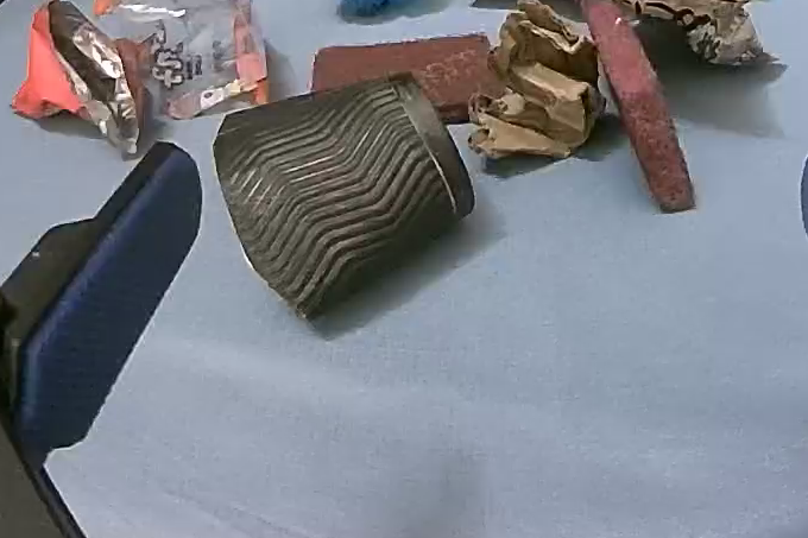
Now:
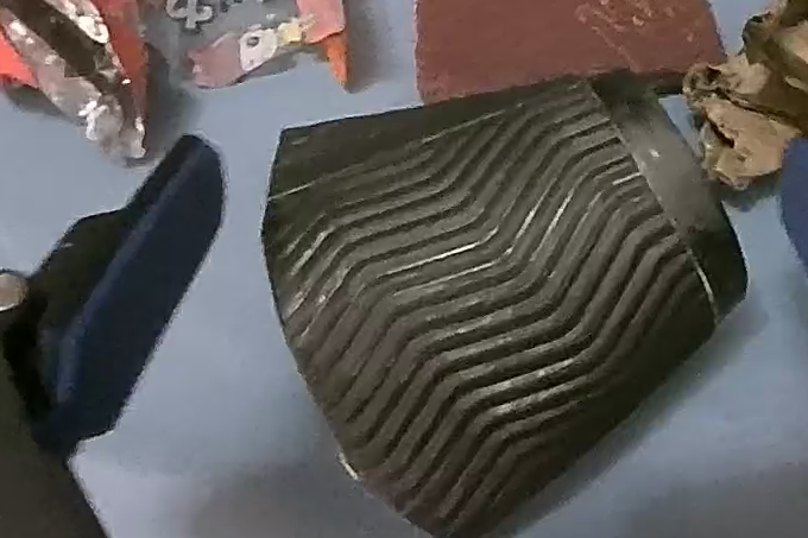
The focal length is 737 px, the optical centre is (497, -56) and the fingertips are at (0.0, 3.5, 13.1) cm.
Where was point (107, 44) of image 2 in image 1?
[121, 79]
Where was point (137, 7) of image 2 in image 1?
[137, 65]
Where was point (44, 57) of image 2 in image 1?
[78, 86]
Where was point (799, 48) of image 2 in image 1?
[529, 76]
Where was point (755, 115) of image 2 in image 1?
[514, 126]
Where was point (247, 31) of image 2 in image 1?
[204, 89]
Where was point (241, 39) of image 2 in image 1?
[200, 94]
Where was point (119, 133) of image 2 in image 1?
[124, 135]
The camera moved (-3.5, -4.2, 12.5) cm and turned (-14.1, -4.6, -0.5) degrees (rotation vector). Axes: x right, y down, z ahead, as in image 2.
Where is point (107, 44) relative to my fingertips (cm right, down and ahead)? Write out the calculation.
In image 1: (121, 79)
Lens distortion: too large to triangulate
Depth by eye ≈ 17.4 cm
Right of the camera ≈ -10.3 cm
Down from the camera ≈ 2.7 cm
Offset = (right, down, depth) - fingertips = (-10.3, 2.7, 17.4) - (0.0, 3.5, 13.1) = (-10.3, -0.8, 4.3) cm
Would the fingertips close on that exact spot? no
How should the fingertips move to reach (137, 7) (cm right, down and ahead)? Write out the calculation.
In image 1: (137, 65)
Lens distortion: too large to triangulate
Depth by eye ≈ 18.5 cm
Right of the camera ≈ -9.9 cm
Down from the camera ≈ 1.8 cm
Offset = (right, down, depth) - fingertips = (-9.9, 1.8, 18.5) - (0.0, 3.5, 13.1) = (-9.9, -1.7, 5.4) cm
Would the fingertips close on that exact spot? no
